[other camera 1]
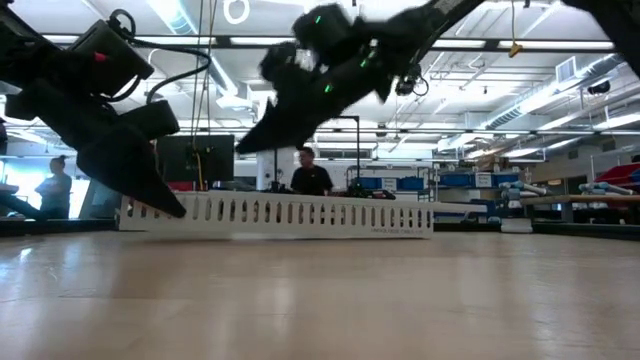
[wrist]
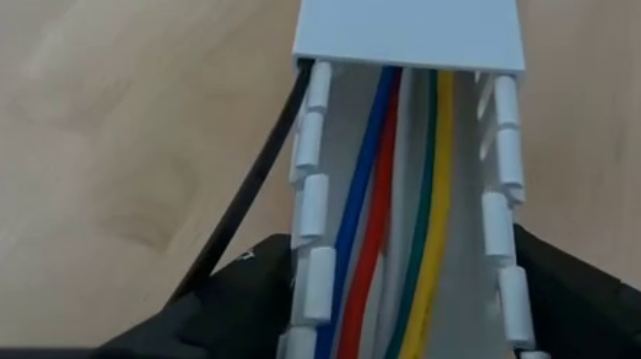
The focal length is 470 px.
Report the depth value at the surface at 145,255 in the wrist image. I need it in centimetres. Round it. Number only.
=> 15
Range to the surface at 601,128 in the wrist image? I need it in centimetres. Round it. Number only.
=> 16
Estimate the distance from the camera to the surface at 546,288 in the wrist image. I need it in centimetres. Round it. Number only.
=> 8
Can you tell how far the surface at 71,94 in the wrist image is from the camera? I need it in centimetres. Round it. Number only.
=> 18
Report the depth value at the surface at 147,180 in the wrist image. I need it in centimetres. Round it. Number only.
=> 16
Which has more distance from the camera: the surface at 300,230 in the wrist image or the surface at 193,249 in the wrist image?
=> surface at 193,249 in the wrist image
